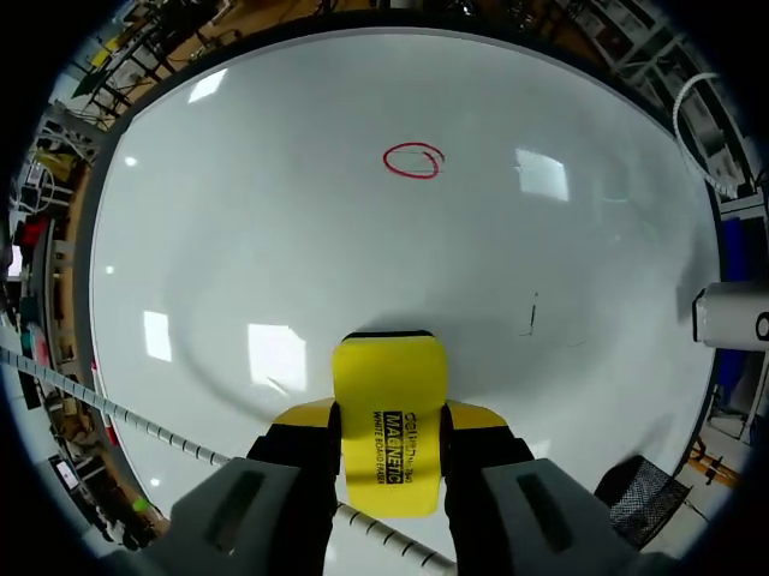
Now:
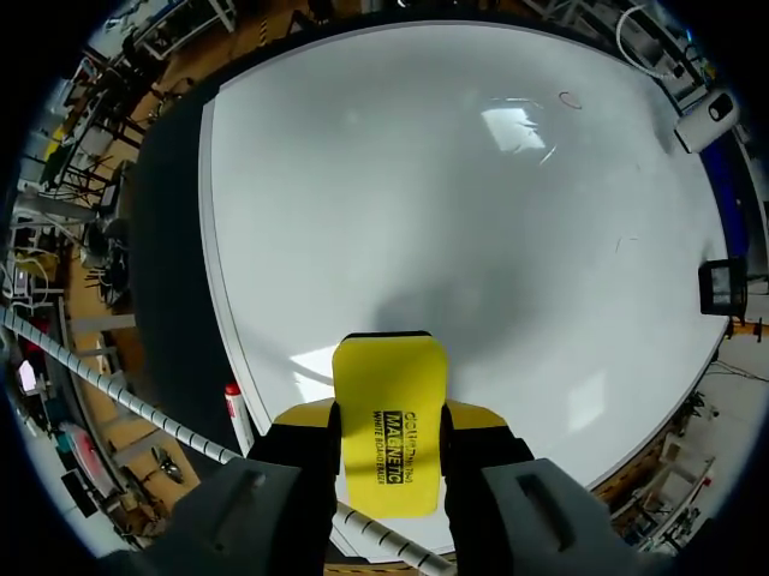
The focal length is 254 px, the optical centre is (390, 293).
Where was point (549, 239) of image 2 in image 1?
[222, 385]
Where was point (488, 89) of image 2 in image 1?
[248, 160]
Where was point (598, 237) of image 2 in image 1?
hidden
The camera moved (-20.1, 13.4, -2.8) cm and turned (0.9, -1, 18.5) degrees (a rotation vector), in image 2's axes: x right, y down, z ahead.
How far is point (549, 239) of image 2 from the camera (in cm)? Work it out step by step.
In image 1: (222, 385)
Lens distortion: too large to triangulate
Depth ≈ 16.0 cm
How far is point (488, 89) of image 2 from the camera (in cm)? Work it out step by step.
In image 1: (248, 160)
Lens distortion: too large to triangulate
Depth ≈ 16.1 cm
